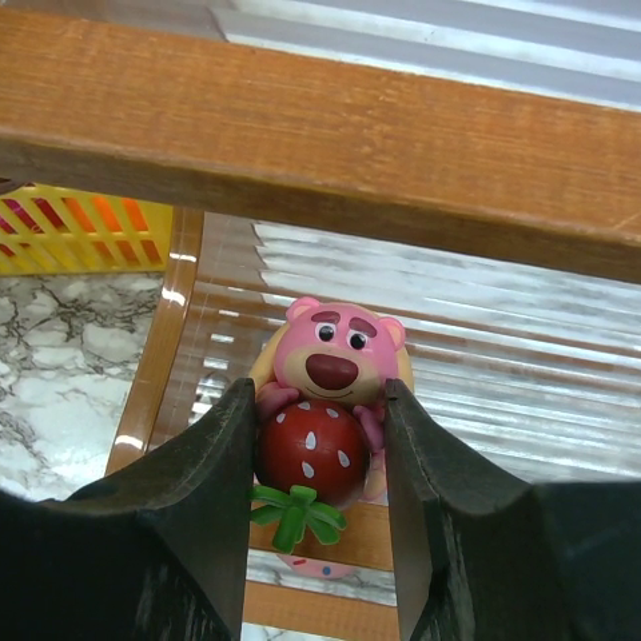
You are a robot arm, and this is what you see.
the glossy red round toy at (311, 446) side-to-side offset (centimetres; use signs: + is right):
-0.2
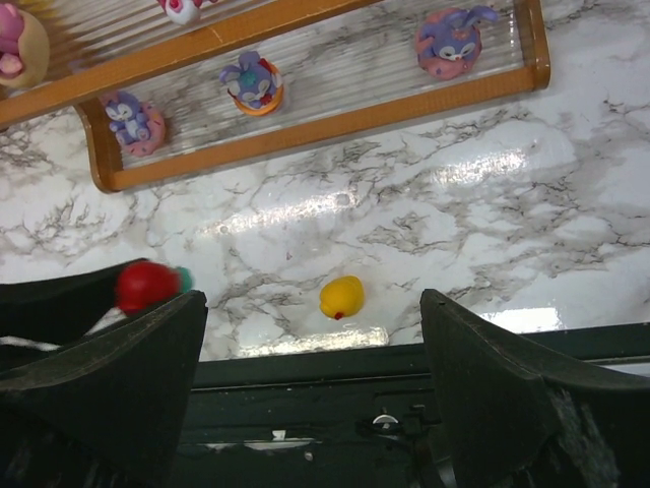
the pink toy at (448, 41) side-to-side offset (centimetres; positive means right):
+10.6
